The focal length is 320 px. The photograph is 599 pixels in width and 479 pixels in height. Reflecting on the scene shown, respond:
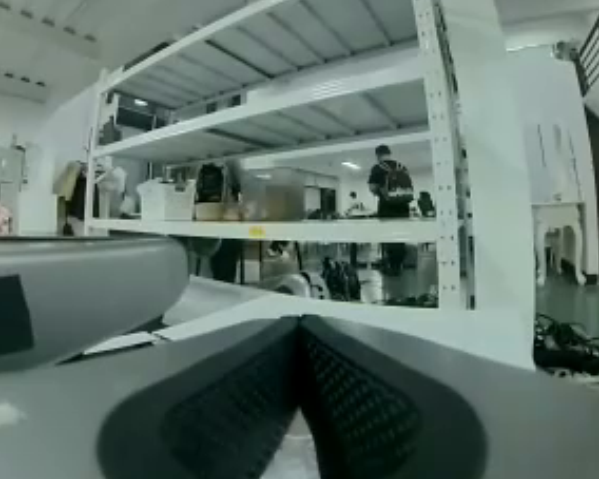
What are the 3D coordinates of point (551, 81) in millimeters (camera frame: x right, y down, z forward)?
(2431, -1383, 2278)

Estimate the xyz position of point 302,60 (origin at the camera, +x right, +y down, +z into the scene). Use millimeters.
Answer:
(11, -894, 1429)

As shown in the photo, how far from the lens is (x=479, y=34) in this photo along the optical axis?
92.6cm

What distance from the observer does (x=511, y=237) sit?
969mm

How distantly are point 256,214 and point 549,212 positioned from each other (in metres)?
2.543

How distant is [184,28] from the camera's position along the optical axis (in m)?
2.138

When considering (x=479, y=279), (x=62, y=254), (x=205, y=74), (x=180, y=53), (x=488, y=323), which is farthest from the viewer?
(x=205, y=74)

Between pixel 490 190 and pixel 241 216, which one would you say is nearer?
pixel 490 190

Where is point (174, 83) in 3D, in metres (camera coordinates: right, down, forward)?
(-0.758, -0.890, 1.658)

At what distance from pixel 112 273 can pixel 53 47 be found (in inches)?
159.37

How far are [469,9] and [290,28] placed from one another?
0.746m

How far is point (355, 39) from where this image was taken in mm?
1213

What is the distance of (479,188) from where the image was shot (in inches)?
39.77

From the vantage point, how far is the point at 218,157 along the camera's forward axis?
1884 millimetres

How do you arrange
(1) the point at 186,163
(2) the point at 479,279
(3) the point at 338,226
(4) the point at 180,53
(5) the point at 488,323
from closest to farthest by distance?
(5) the point at 488,323, (3) the point at 338,226, (2) the point at 479,279, (4) the point at 180,53, (1) the point at 186,163

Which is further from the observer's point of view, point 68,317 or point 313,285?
point 313,285

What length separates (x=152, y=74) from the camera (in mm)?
1512

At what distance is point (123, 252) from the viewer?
0.089 m

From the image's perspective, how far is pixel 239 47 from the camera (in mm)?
1289

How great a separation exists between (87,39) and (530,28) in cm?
705.4

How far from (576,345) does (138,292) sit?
162.1 cm

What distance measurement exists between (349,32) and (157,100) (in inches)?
56.21

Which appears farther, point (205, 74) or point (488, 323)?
point (205, 74)
